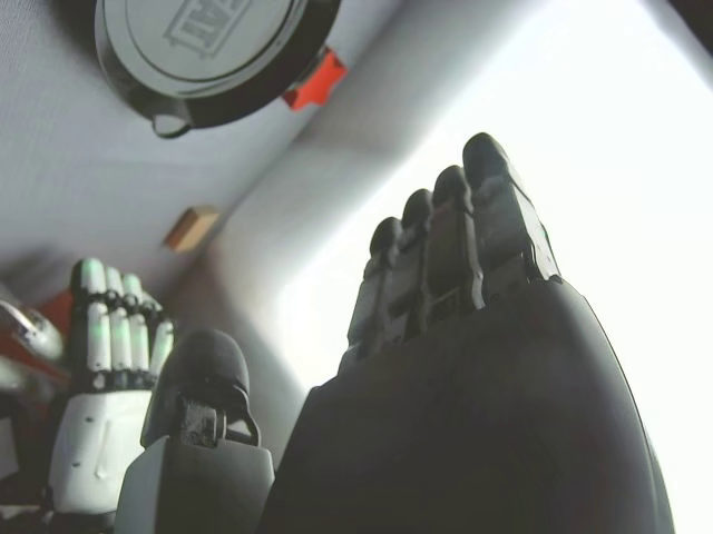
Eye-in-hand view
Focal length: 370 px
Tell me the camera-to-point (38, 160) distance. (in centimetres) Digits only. 21.7
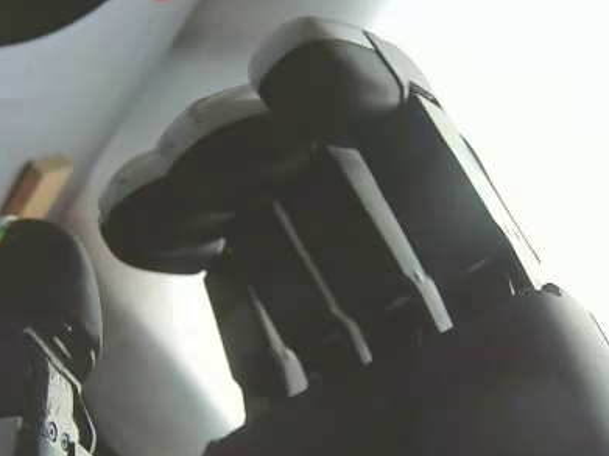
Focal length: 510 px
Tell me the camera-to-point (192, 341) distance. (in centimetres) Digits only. 48.7
